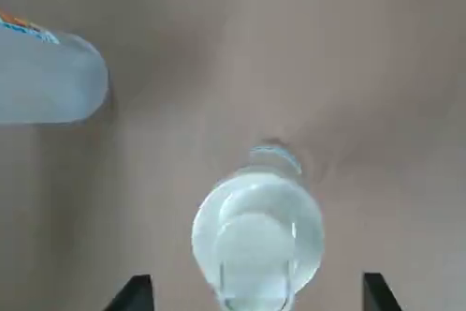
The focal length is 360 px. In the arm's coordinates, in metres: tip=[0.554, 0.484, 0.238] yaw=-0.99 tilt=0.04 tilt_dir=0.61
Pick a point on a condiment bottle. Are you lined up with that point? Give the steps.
Condiment bottle: at (256, 242)
Going straight down, the gripper lands at: (262, 269)
Offset right in the picture: about -0.003 m
Offset up in the picture: about 0.012 m
Picture right, in the arm's axes = (cos(yaw), sin(yaw)) = (cos(-0.99), sin(-0.99)) = (0.549, -0.836)
Picture up, in the arm's axes = (-sin(yaw), cos(yaw)) = (0.836, 0.549)
Move = offset right * picture right + offset up * picture up = -0.003 * (0.549, -0.836) + 0.012 * (0.836, 0.549) = (0.008, 0.009) m
New position = tip + move = (0.554, 0.484) + (0.008, 0.009) = (0.562, 0.493) m
Distance to move = sqrt(0.008^2 + 0.009^2) = 0.012 m
Lined up (within 0.02 m)? 0.012 < 0.02, so yes
